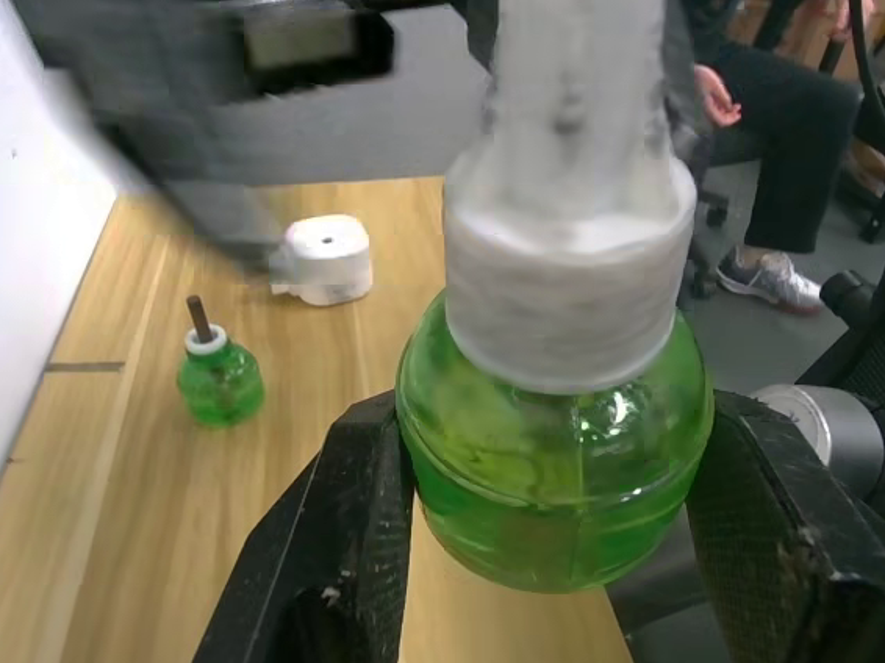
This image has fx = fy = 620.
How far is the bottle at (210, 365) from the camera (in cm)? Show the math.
Real span ≈ 3.7 cm
Opposite edges: (181, 394), (233, 344)
Apparent span = √((233 − 181)² + (394 − 344)²) = 72 px
Distance from the camera = focal length × real span / apparent span = 620 × 3.7 / 72 = 31.9 cm
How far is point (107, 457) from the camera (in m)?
0.33
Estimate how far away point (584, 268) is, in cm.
5.5
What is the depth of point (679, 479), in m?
0.07
